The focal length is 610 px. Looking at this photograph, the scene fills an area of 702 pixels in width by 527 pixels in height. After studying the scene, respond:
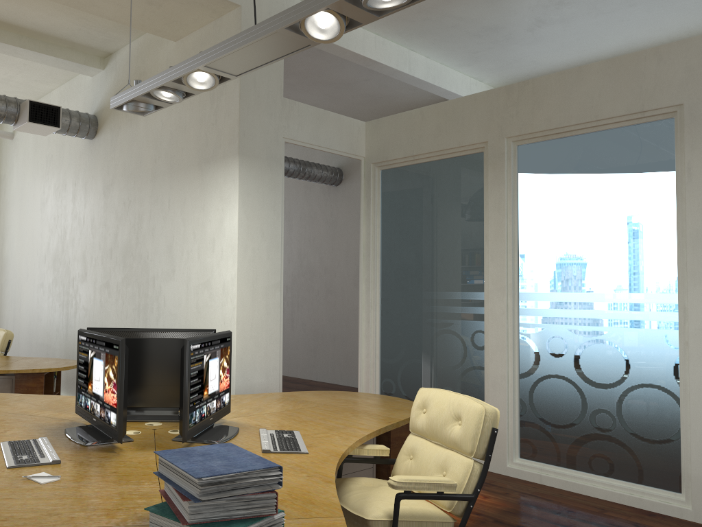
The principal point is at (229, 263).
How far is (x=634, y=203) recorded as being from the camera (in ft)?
15.3

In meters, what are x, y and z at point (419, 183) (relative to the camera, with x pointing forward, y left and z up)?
(6.14, -1.92, 0.81)

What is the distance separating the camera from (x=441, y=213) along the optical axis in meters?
5.93

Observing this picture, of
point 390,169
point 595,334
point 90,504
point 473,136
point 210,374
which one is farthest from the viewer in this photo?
point 390,169

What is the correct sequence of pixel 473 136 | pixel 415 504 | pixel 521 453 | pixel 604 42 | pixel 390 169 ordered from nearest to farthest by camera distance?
pixel 415 504 < pixel 521 453 < pixel 473 136 < pixel 390 169 < pixel 604 42

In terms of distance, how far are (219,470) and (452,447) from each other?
1.67 meters

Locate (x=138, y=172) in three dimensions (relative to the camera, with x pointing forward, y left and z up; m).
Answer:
(6.83, 1.02, 1.02)

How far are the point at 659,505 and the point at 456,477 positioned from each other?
8.42 feet

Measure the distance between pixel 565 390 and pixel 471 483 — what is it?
262 cm

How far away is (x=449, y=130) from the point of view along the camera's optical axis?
229 inches

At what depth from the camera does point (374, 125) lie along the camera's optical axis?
651 cm

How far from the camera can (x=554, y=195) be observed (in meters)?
5.12

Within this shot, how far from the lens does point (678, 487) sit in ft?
14.3

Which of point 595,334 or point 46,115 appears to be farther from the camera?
point 46,115

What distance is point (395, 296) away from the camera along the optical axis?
629 centimetres

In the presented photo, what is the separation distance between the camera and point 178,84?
3.98m

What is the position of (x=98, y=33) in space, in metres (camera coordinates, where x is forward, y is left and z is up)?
(6.90, 1.49, 2.60)

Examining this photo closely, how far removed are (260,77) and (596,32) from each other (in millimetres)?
3913

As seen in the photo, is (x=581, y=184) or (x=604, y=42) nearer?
(x=581, y=184)

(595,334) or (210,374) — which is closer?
(210,374)

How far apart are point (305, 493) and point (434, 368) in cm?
390

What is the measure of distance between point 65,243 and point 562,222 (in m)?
5.95

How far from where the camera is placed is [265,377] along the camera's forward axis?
559 cm
